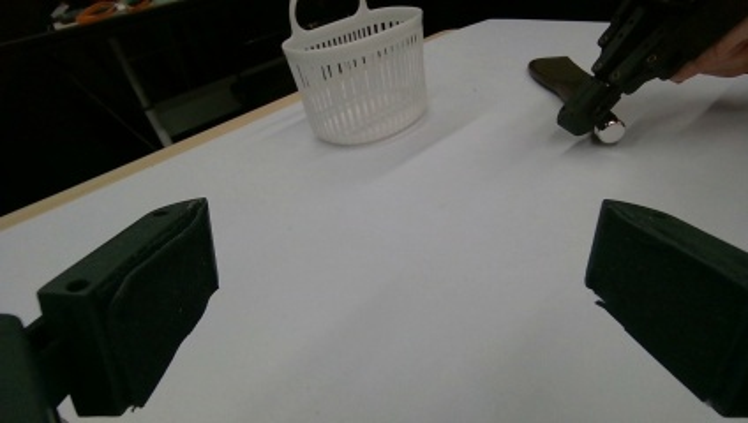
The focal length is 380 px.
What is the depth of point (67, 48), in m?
0.873
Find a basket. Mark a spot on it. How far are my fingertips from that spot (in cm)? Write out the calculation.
Where the fingertips would meet: at (408, 218), depth: about 11.2 cm
Basket: at (353, 57), depth: about 31.6 cm
Forward = object depth - fingertip depth = 31.6 - 11.2 = 20.4 cm
Right of the fingertips: about -2.7 cm
Down from the fingertips: about -13.0 cm
Straight-line distance = sqrt(forward^2 + right^2 + down^2) = sqrt(20.4^2 + (-2.7)^2 + (-13.0)^2) = 24.3 cm
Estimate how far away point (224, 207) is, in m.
0.324
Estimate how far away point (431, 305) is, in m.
0.207
